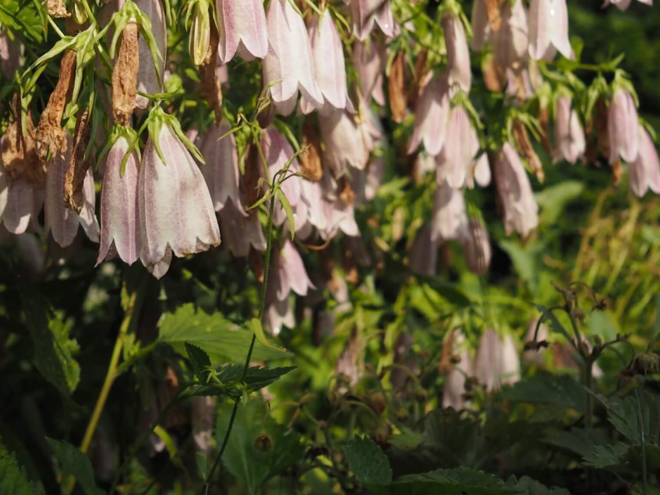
lens-to-brown dried bud at pixel column 78, row 162 distance:
468 millimetres
dist the dried brown flower husk at pixel column 56, row 108 to the pink bell-shaped flower at pixel column 172, row 203:
47 millimetres
the dried brown flower husk at pixel column 56, row 108 depth from viewpoint:
464 millimetres
